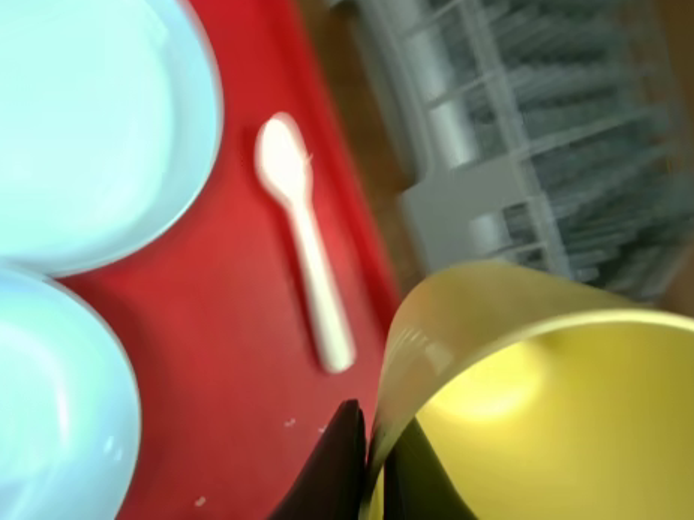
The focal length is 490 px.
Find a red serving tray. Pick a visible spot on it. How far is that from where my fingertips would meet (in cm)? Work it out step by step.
Where the fingertips would meet: at (373, 423), depth ≈ 9.5 cm
Red serving tray: at (200, 301), depth ≈ 25.1 cm
Ahead = object depth - fingertip depth = 25.1 - 9.5 = 15.6 cm
Right of the fingertips ≈ -9.1 cm
Down from the fingertips ≈ -0.8 cm
Total distance = sqrt(ahead^2 + right^2 + down^2) = sqrt(15.6^2 + (-9.1)^2 + (-0.8)^2) = 18.1 cm
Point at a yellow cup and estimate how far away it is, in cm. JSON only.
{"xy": [603, 409], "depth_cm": 12.6}
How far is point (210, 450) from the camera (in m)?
0.240
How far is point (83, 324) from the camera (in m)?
0.175
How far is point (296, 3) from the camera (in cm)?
34.5
